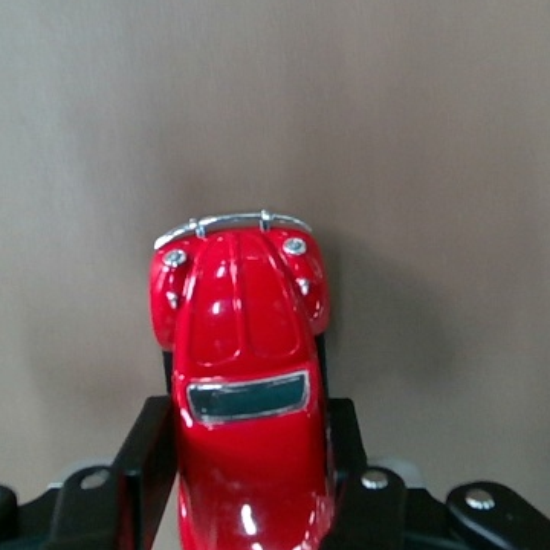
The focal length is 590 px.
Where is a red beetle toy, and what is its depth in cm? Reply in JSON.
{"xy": [242, 402], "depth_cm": 13.7}
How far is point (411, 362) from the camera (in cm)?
17.5
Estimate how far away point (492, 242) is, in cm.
17.3
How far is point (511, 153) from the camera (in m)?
0.170
